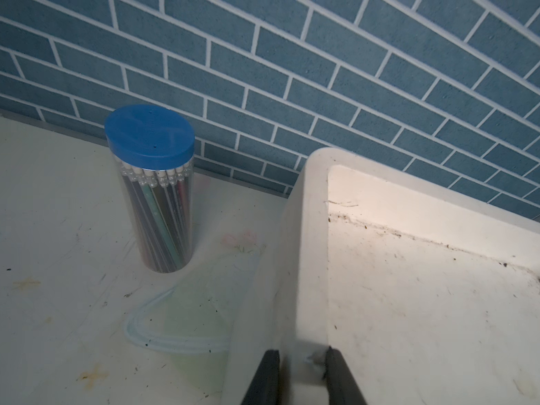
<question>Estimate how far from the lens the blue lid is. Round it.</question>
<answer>Depth: 20 centimetres.</answer>
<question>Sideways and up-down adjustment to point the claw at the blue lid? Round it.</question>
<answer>It needs 13 centimetres left and 6 centimetres up.</answer>
